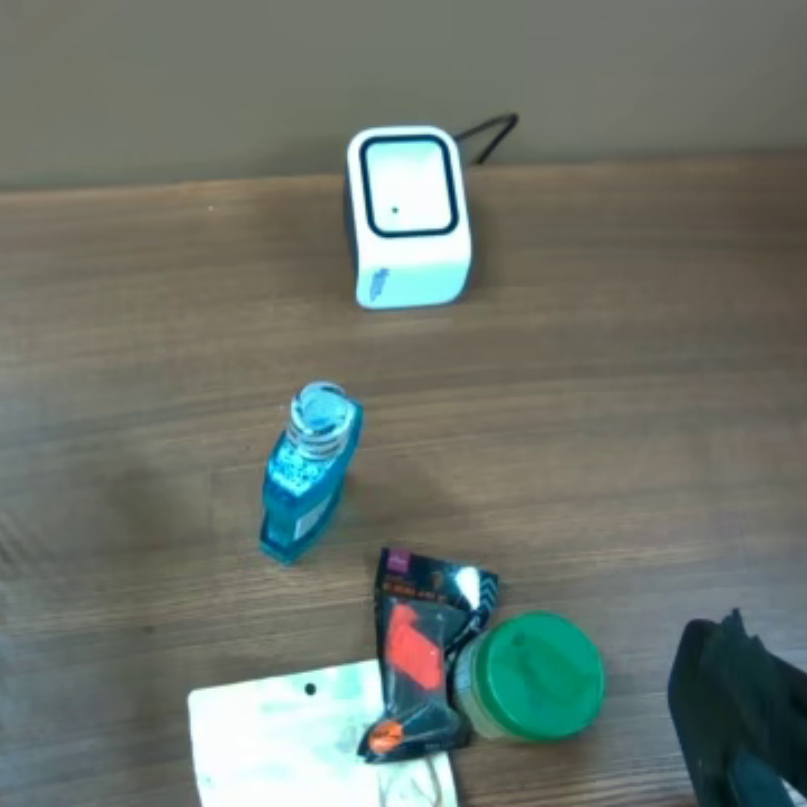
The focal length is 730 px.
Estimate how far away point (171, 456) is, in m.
0.532
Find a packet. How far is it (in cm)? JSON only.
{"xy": [436, 595], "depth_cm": 47.3}
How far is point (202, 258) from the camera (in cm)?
61.6
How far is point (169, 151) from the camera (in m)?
0.636
